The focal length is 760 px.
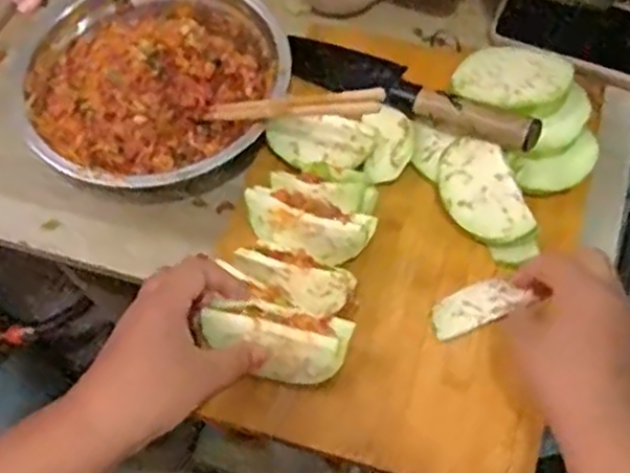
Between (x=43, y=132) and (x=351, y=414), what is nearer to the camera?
(x=351, y=414)

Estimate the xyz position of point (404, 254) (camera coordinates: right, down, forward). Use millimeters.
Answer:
(66, 14, 556)

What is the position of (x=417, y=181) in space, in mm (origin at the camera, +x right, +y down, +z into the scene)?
(78, -42, 578)

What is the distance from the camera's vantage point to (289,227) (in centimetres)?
54.1

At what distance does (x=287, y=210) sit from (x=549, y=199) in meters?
0.202

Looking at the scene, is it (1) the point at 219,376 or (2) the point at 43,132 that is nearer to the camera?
(1) the point at 219,376

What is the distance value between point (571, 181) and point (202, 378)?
11.86 inches

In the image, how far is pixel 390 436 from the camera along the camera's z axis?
0.501m

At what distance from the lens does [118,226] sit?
61.6cm

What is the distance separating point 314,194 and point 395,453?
190 mm

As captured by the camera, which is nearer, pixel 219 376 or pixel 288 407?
pixel 219 376

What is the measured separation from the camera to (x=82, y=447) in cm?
41.9

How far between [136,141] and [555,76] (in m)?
0.326

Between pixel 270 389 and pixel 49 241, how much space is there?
0.748 feet

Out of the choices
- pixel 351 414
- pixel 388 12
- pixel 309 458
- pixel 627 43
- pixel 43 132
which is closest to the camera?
pixel 351 414

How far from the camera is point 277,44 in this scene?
2.003 feet

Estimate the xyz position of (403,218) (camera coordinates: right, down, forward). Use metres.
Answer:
(0.067, -0.014, 0.568)

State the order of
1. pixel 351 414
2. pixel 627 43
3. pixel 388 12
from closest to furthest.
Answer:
pixel 351 414
pixel 388 12
pixel 627 43

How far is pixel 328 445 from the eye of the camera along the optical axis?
506mm

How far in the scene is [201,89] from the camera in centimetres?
62.6

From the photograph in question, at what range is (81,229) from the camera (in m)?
0.615

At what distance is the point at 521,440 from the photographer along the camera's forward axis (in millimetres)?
486

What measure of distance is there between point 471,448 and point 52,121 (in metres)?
0.392
